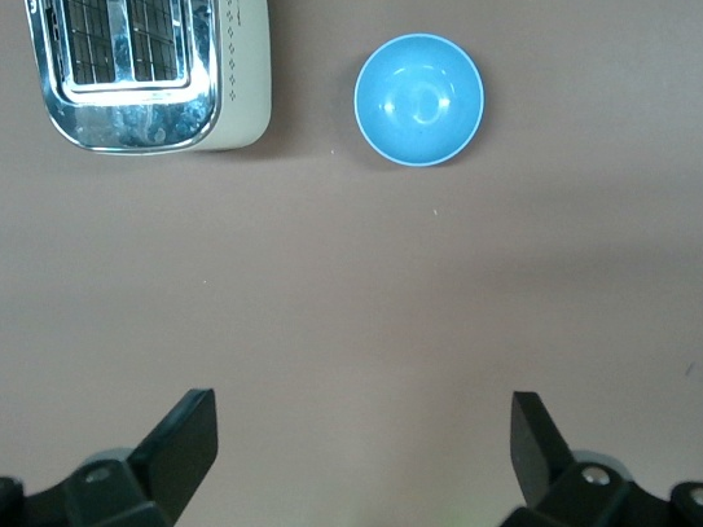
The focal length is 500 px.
> how wide would u say the blue bowl at (418,93) is
Give it in cm. Digits only.
13.7
> camera to the blue bowl at (418,93) distance pls
Give it in cm. Digits only.
55.7
